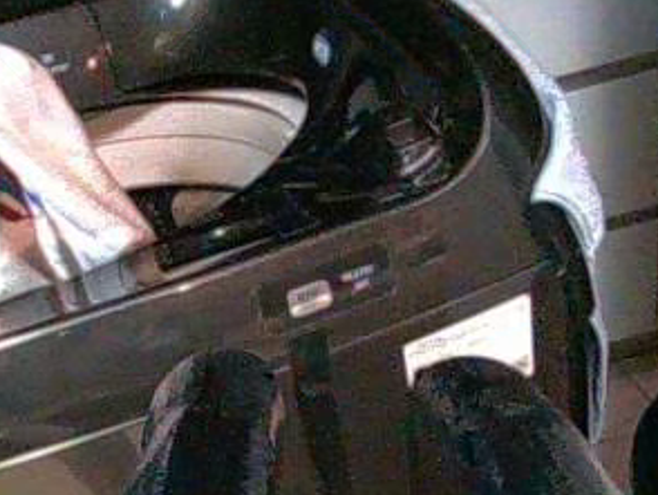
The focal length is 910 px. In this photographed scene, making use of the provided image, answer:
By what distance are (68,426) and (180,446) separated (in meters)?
0.294

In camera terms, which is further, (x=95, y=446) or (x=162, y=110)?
(x=162, y=110)

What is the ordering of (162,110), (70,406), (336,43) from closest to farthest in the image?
(70,406) → (336,43) → (162,110)

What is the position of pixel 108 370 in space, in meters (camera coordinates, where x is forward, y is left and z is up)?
(0.341, 0.086, -0.048)

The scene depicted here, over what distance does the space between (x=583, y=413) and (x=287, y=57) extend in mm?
303

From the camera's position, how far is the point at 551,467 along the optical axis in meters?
0.073

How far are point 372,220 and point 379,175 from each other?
0.146ft

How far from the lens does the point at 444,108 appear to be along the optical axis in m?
0.394

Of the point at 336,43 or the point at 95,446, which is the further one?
the point at 336,43

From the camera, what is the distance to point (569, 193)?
1.221 ft

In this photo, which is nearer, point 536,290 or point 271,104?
point 536,290

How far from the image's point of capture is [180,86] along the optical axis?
0.695 m

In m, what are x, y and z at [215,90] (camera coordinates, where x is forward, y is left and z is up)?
(0.683, 0.087, 0.117)

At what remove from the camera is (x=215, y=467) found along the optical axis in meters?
0.071

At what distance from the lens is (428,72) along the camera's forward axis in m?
0.413

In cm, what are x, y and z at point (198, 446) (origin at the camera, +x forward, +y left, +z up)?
(7.3, 1.1, -1.7)

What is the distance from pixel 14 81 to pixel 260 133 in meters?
0.314

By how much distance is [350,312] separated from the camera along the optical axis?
35.7 cm

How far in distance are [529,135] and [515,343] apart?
87 millimetres

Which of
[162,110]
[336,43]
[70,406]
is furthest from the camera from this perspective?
[162,110]

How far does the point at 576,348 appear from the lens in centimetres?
40.1

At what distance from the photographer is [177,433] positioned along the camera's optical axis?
7.6 centimetres

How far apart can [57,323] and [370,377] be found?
0.128 metres
